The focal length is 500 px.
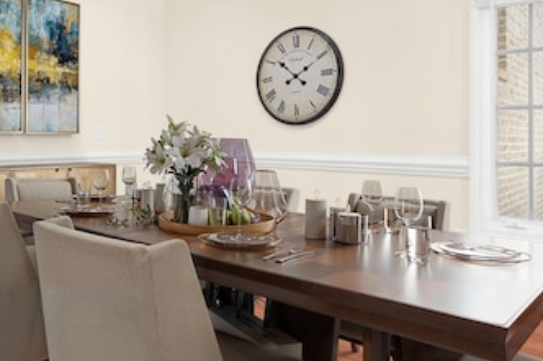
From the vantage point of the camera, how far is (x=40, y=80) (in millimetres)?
4197

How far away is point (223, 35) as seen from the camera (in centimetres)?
502

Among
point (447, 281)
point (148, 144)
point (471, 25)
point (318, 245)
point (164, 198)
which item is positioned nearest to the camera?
point (447, 281)

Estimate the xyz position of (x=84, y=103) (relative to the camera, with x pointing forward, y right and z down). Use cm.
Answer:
(468, -187, -76)

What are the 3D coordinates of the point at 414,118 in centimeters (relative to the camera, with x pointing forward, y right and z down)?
(402, 105, -49)

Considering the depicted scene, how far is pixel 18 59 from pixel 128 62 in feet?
4.36

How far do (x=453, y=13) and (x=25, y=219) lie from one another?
10.6ft

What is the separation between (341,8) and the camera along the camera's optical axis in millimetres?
4260

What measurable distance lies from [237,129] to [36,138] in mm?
1957

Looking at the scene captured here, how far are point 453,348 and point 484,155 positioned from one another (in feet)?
9.53

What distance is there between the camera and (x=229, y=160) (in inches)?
98.9

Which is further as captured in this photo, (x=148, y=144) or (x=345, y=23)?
(x=148, y=144)

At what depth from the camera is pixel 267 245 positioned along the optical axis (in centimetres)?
167

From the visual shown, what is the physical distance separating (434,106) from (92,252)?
3346mm

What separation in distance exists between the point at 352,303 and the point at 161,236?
822 millimetres

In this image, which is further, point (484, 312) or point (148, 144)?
point (148, 144)

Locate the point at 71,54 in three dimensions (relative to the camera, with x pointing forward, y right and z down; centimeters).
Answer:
(445, -192, -121)

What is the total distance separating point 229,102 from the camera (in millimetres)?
5040

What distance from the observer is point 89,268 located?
3.54ft

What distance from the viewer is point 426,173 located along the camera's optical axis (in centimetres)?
398

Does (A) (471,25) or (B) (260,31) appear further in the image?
(B) (260,31)

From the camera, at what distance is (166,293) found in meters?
1.04

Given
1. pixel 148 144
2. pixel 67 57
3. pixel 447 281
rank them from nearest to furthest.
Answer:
1. pixel 447 281
2. pixel 67 57
3. pixel 148 144
